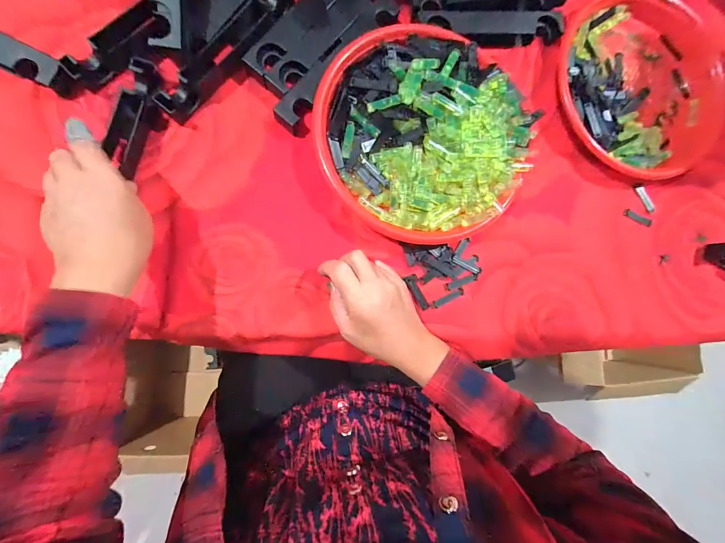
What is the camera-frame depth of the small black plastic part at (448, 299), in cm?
39.5
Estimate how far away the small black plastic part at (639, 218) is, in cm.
44.6
